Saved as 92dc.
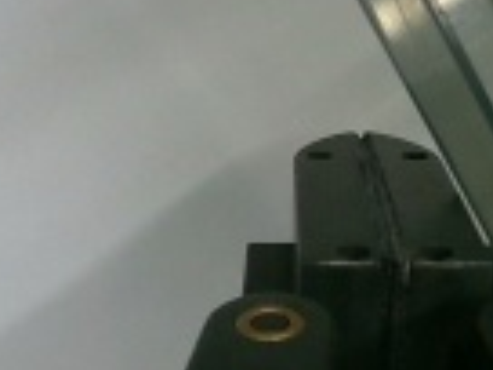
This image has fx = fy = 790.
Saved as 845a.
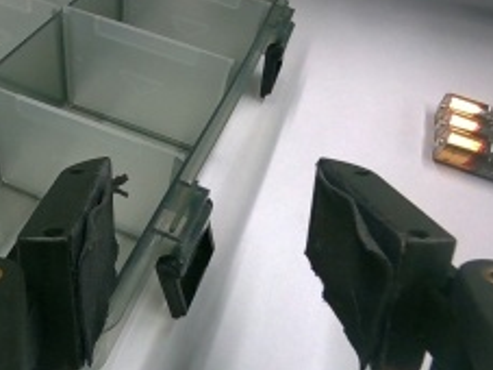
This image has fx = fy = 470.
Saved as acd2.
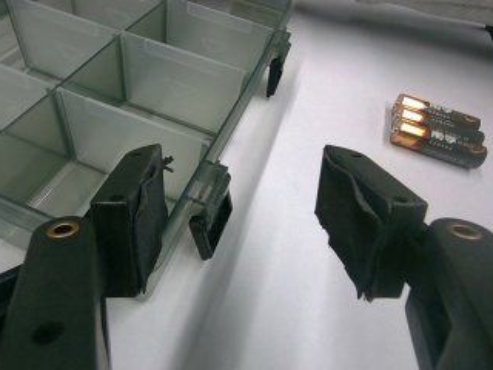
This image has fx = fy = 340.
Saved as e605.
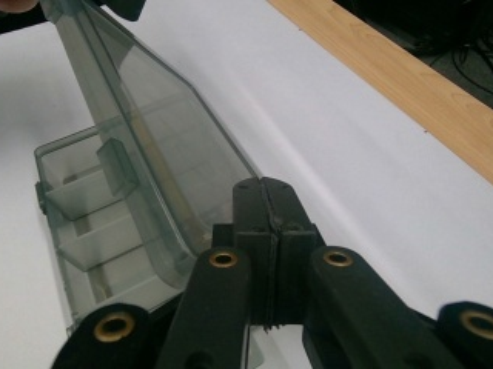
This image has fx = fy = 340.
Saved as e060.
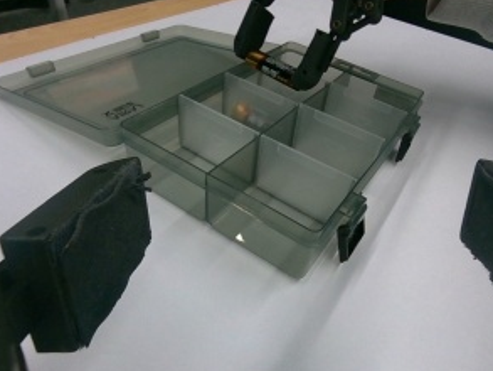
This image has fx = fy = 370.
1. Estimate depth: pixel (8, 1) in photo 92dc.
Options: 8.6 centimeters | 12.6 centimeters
12.6 centimeters
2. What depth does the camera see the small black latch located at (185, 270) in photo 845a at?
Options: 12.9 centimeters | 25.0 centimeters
12.9 centimeters
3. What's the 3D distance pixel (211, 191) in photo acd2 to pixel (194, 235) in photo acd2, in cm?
1.7 centimeters
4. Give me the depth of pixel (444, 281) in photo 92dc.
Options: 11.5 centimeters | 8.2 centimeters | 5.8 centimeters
8.2 centimeters
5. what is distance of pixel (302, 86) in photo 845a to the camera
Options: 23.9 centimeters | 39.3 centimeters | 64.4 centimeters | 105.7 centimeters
23.9 centimeters
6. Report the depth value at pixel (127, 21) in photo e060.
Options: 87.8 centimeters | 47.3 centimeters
47.3 centimeters
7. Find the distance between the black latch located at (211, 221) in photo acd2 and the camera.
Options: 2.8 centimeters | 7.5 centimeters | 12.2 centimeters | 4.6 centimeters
12.2 centimeters
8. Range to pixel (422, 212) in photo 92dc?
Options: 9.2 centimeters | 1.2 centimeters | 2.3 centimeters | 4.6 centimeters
9.2 centimeters
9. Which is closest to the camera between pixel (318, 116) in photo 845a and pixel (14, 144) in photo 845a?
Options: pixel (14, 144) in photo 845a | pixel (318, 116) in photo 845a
pixel (14, 144) in photo 845a
